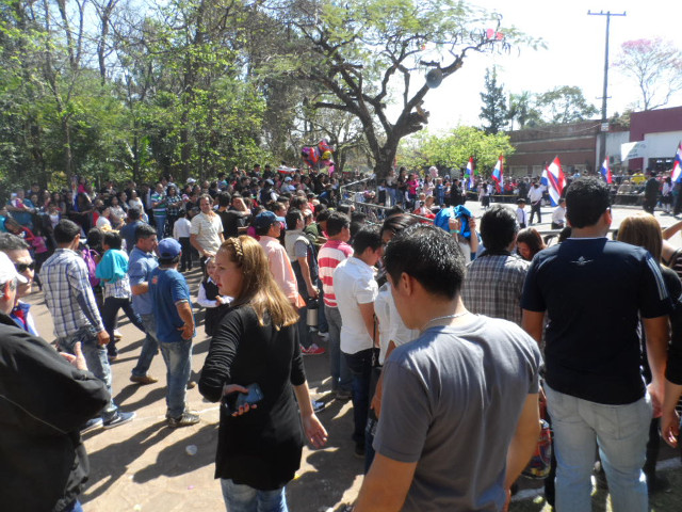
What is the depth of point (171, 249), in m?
3.98
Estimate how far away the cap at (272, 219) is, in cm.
450.0
